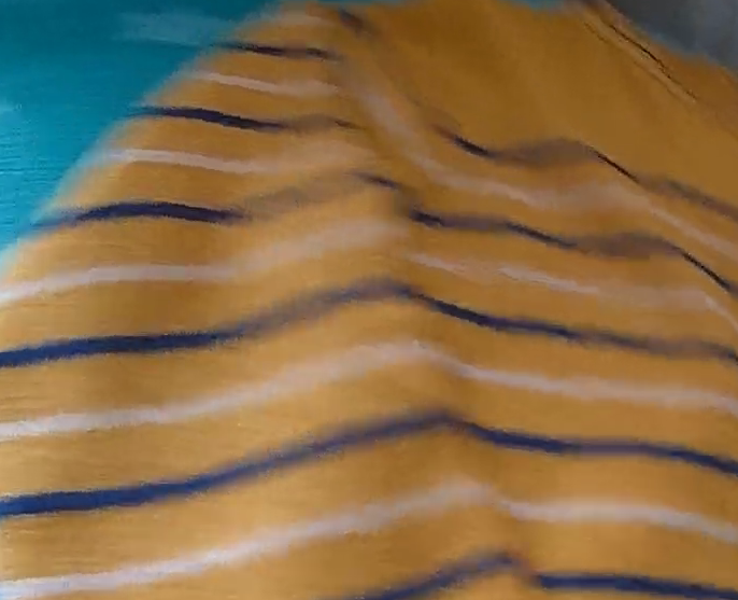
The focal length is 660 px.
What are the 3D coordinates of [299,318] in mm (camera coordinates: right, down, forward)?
(-21, 5, 200)

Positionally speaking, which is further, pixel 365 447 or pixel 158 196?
pixel 158 196

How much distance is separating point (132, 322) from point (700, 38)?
419mm

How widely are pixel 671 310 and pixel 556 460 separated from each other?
0.265ft

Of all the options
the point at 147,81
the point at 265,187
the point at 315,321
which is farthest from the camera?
the point at 147,81

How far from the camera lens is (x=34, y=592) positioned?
140 mm

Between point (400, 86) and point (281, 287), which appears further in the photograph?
point (400, 86)

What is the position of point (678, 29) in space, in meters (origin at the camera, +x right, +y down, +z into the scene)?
(0.215, -0.204, 0.408)

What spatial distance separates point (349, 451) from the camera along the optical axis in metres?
0.174

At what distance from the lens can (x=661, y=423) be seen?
7.51 inches

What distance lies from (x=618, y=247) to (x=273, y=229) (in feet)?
0.408

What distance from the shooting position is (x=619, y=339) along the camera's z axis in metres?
0.211

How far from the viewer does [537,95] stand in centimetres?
27.5

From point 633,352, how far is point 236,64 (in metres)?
0.197

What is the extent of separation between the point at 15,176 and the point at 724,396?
0.871 ft

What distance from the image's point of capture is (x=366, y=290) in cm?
20.9

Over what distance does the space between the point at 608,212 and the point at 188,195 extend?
0.506 ft

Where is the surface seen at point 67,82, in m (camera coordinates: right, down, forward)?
(-0.128, -0.103, 0.261)

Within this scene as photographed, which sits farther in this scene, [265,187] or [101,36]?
[101,36]

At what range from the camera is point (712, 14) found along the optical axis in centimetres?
38.4

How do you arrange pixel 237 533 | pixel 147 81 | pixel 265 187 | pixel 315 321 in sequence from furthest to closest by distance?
1. pixel 147 81
2. pixel 265 187
3. pixel 315 321
4. pixel 237 533

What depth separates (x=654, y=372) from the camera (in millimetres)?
204

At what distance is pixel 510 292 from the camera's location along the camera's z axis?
0.713ft
